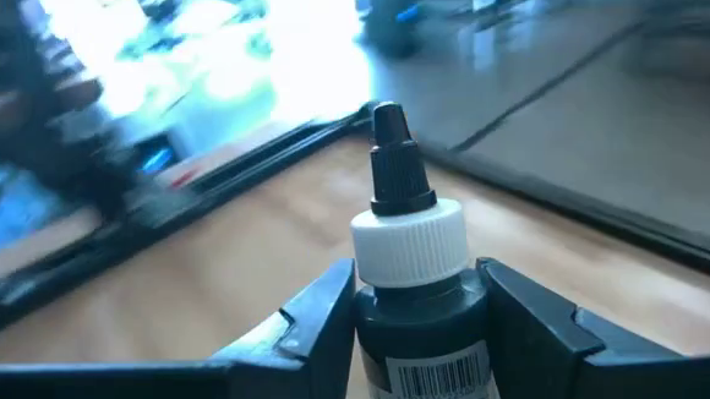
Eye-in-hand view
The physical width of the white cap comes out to 16 mm.
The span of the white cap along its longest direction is 26 mm.
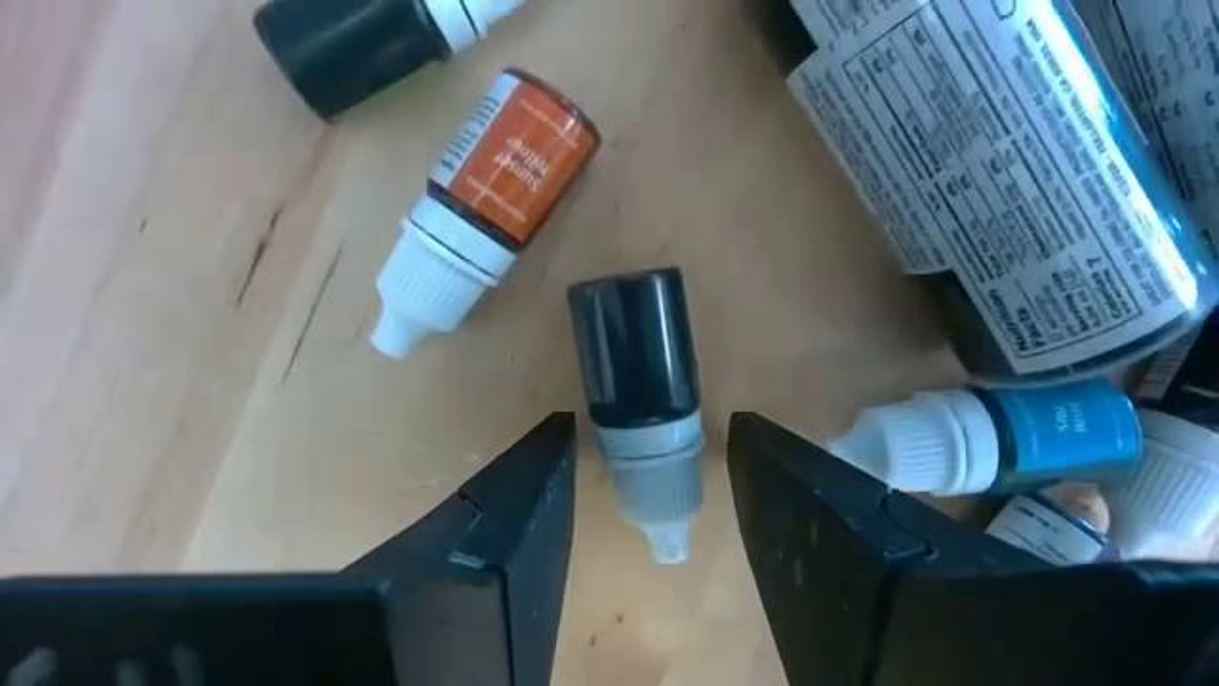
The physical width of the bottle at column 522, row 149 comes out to 16 mm.
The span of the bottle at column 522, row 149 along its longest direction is 48 mm.
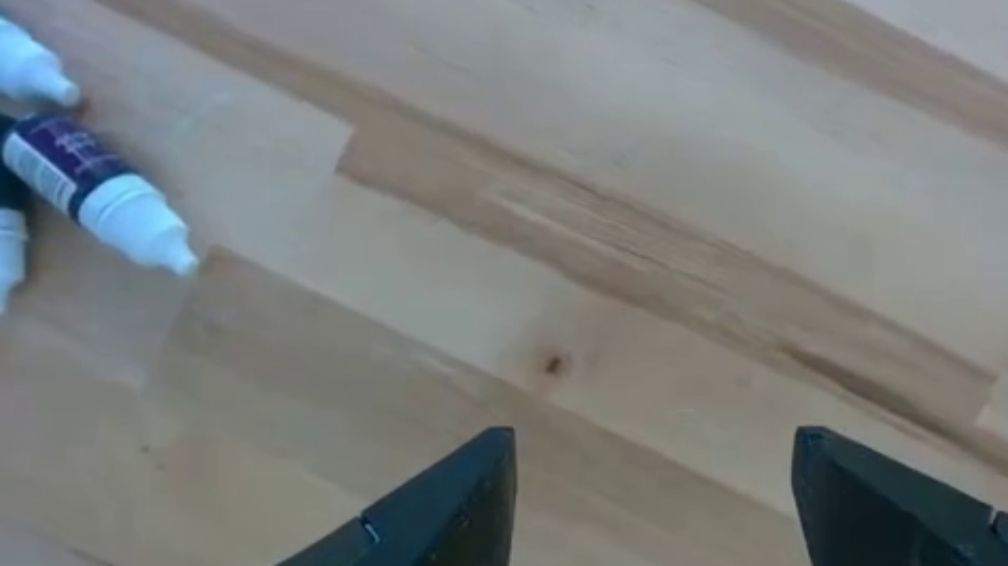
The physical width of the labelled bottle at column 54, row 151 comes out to 17 mm.
